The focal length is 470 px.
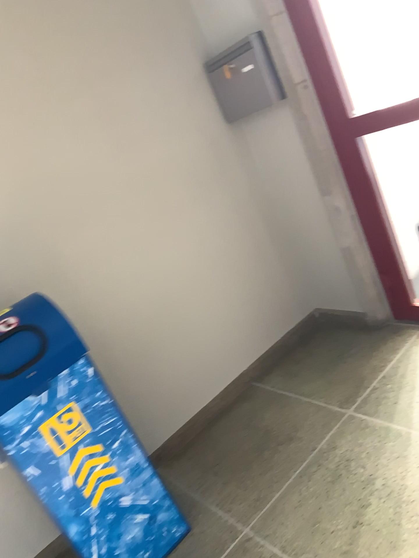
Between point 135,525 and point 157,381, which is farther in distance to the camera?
point 157,381

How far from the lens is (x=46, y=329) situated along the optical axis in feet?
4.98

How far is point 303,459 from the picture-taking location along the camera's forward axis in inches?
75.2

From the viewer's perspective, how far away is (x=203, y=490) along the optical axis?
78.3 inches

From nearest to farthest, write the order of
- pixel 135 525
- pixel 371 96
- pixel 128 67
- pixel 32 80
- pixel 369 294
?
1. pixel 135 525
2. pixel 32 80
3. pixel 128 67
4. pixel 369 294
5. pixel 371 96

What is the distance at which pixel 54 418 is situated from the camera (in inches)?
59.6

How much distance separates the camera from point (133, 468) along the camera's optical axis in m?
1.69

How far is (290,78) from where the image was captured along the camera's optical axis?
2.17 metres

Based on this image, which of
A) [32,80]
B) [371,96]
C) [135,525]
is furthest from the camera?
[371,96]

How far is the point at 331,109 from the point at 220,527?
1831mm

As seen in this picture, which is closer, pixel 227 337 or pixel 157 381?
pixel 157 381

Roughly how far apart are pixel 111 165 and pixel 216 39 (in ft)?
2.84

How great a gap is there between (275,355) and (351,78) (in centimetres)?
165

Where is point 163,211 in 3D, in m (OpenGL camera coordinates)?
(-0.23, 0.33, -2.31)

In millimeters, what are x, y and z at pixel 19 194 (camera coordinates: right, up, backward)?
(-784, 343, -1920)

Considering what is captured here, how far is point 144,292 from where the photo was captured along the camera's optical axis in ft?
7.42

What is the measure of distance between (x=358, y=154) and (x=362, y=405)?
1.14 metres

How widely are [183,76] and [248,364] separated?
1.57 m

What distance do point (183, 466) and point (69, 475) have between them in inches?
29.7

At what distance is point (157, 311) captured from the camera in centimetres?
231

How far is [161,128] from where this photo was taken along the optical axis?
2.30 meters

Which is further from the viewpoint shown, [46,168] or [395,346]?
[395,346]

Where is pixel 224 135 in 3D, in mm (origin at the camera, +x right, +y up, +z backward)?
(79, 772, -2531)
